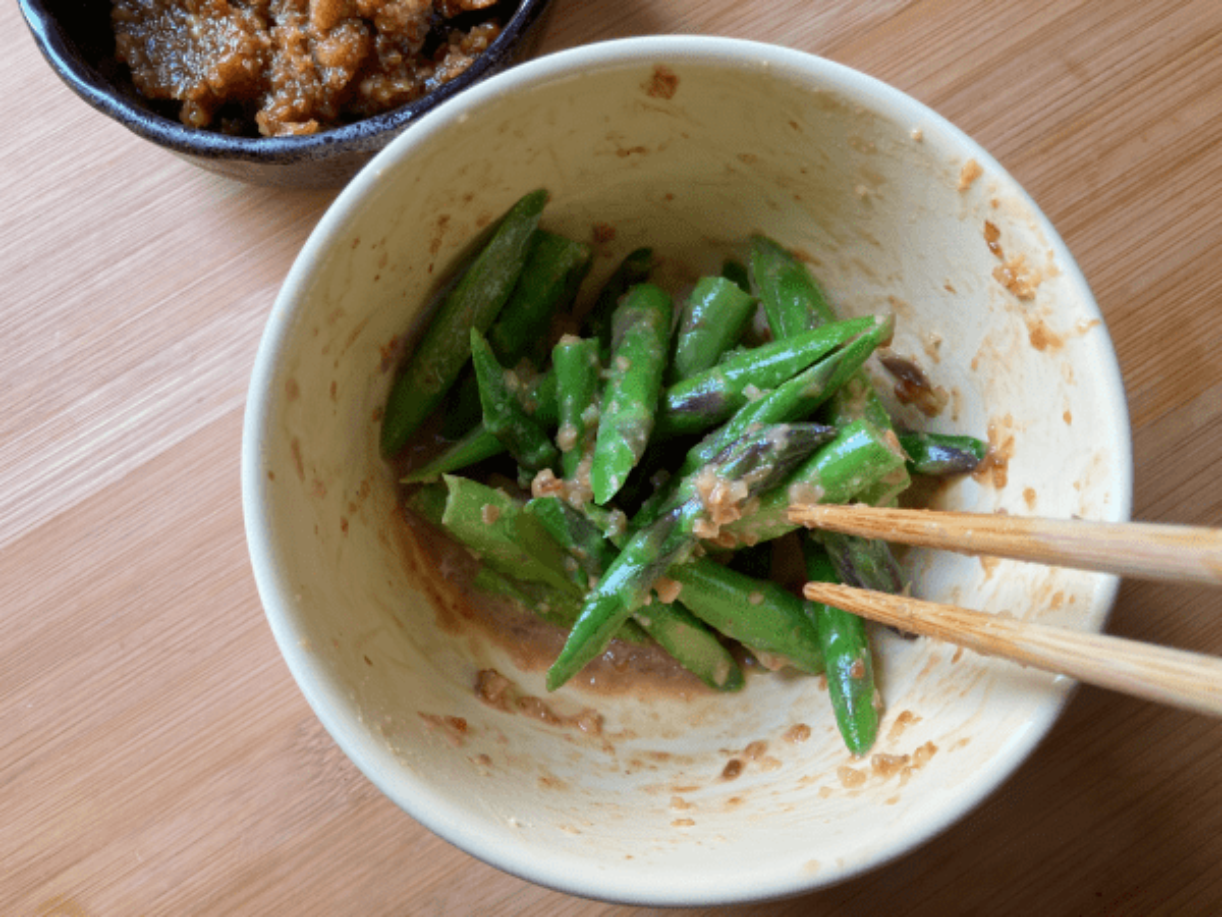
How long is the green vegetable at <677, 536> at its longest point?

0.068 m.

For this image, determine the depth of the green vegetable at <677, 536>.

0.259 m.

